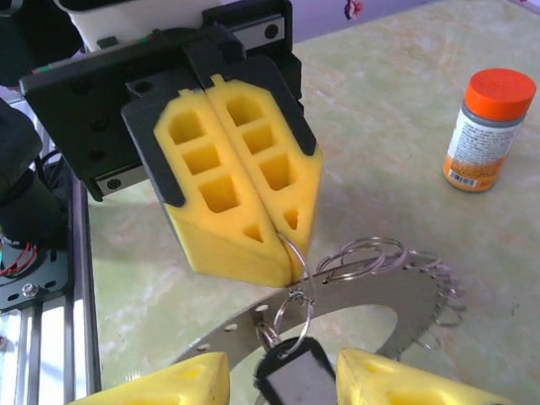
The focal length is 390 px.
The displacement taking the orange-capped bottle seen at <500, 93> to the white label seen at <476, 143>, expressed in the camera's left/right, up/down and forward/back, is 0.5cm to the left, 3.5cm down and 3.0cm forward.
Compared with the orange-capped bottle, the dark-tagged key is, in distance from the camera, closer.
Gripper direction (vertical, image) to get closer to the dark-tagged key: down.
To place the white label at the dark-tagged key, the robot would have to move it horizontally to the left in the image.
